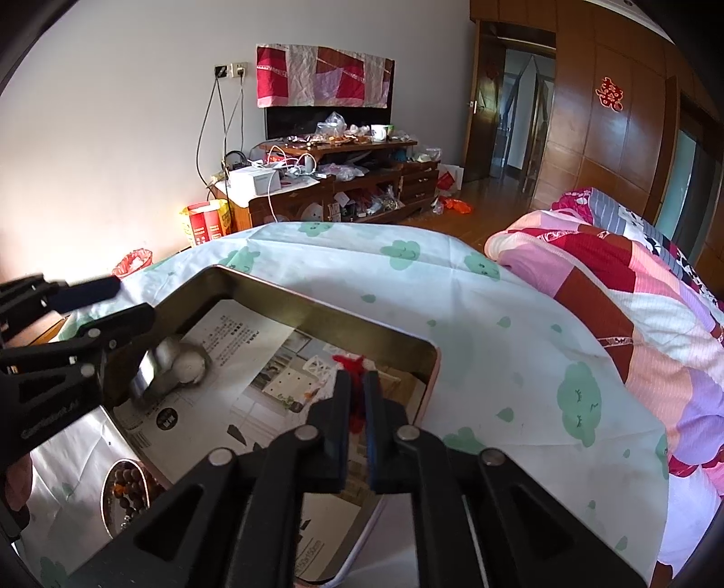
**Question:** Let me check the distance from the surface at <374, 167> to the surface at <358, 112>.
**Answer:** about 1.3 ft

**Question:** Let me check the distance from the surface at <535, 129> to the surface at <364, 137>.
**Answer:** about 12.0 ft

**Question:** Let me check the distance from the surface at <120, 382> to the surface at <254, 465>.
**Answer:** about 0.6 ft

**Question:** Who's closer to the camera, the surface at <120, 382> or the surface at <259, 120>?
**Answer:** the surface at <120, 382>

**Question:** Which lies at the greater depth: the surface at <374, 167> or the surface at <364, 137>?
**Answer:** the surface at <374, 167>

